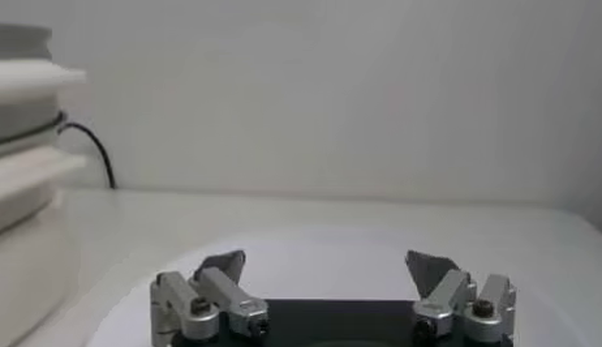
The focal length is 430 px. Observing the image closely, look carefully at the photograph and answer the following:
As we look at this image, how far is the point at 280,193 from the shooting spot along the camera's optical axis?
591mm

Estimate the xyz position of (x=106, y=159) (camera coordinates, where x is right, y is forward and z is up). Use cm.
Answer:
(-27.9, 61.3, 2.0)

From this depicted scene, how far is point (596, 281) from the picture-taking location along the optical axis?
0.388 m

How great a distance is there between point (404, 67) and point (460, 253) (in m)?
0.230

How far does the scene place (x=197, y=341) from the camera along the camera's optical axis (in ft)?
0.466

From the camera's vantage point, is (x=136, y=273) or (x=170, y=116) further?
(x=170, y=116)

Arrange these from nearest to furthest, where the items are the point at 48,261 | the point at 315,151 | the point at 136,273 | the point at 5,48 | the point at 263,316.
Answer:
1. the point at 263,316
2. the point at 5,48
3. the point at 48,261
4. the point at 136,273
5. the point at 315,151

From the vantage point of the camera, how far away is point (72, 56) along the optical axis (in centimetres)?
58.2

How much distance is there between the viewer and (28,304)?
306 millimetres

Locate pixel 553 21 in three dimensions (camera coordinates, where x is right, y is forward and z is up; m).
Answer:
(0.291, 0.478, 0.175)

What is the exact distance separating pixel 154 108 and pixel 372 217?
0.325 metres

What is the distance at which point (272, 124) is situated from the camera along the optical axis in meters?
0.564

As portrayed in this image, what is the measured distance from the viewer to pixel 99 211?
543 mm

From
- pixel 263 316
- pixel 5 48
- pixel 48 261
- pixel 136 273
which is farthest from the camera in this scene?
pixel 136 273

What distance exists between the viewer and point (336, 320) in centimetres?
15.6

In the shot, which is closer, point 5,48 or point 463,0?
point 5,48

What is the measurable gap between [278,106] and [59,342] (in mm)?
352

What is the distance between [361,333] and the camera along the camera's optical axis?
0.148 metres

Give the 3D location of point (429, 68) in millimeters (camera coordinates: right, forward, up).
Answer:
(157, 514, 128)

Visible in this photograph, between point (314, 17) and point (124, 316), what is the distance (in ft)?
1.269

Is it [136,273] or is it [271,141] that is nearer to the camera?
[136,273]

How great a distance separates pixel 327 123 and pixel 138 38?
27.3 centimetres

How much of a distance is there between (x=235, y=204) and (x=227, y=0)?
258 mm
